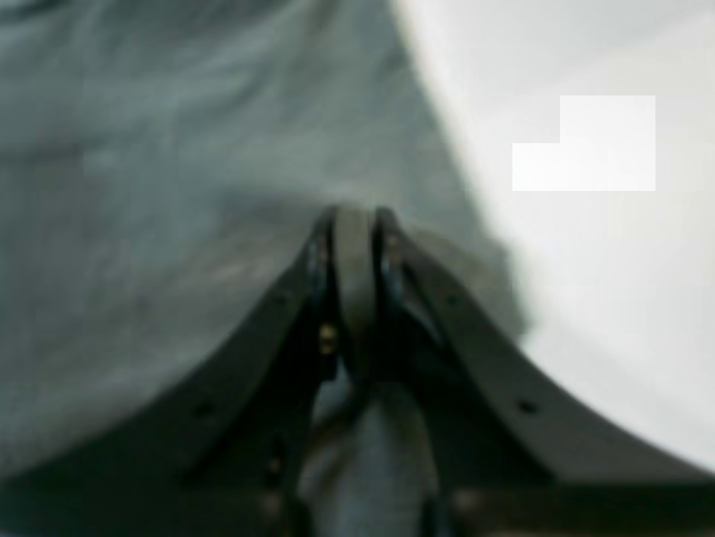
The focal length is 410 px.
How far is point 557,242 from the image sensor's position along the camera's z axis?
0.127 meters

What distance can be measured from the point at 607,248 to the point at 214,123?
13.1 cm

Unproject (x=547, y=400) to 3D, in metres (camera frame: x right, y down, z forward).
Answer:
(0.028, 0.019, 0.059)

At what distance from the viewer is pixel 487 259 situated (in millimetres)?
123

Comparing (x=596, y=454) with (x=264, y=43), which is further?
(x=264, y=43)

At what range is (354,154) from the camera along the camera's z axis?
0.130m

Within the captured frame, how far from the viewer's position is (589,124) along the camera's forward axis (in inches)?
5.33

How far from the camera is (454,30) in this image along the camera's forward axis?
0.144 metres

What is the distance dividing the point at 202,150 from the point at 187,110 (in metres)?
0.015

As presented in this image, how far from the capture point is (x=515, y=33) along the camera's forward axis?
143 mm

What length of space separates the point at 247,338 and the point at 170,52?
113 mm

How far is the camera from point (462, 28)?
14.4 cm

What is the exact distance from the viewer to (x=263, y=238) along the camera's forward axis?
127 mm

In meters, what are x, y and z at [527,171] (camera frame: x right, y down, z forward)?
(0.056, -0.032, 0.132)

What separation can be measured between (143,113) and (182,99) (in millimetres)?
13

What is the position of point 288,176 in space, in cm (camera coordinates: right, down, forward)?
(-2.1, -2.9, 12.9)

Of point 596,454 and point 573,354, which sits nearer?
point 596,454

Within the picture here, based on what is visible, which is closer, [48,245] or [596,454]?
[596,454]

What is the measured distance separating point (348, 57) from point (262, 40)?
0.029m

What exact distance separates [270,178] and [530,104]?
0.299 feet

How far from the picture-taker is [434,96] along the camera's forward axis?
0.135 meters
